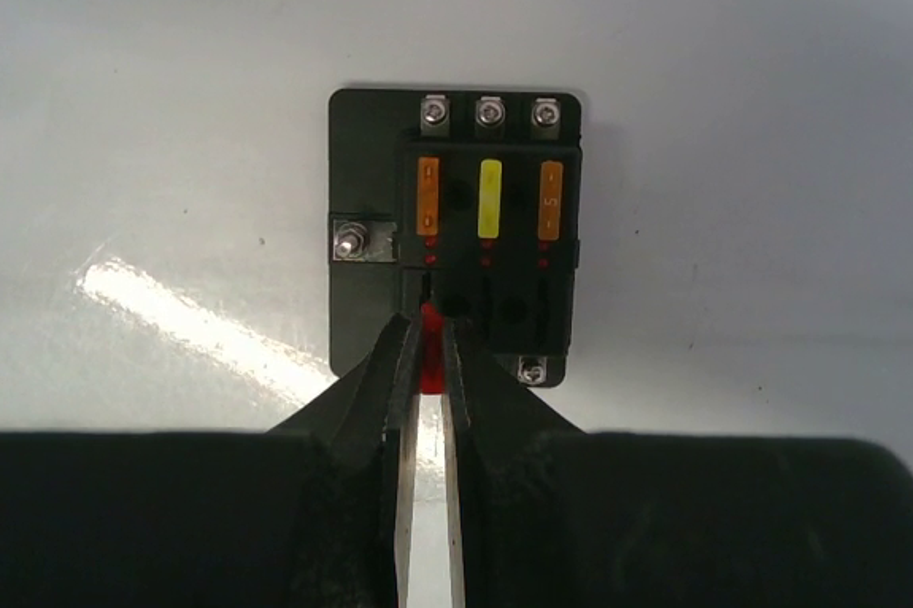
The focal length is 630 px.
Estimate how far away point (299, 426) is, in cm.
8.2
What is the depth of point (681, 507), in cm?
3.1
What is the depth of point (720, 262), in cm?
18.0
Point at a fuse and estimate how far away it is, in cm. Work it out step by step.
Location: (429, 162)
Edges: (427, 235), (429, 158)
Apparent size = √((429 - 427)² + (235 - 158)²) = 77 px
Real size ≈ 1.9 cm
Distance from the camera = focal length · real size / apparent size = 630 · 1.9 / 77 = 15.5 cm
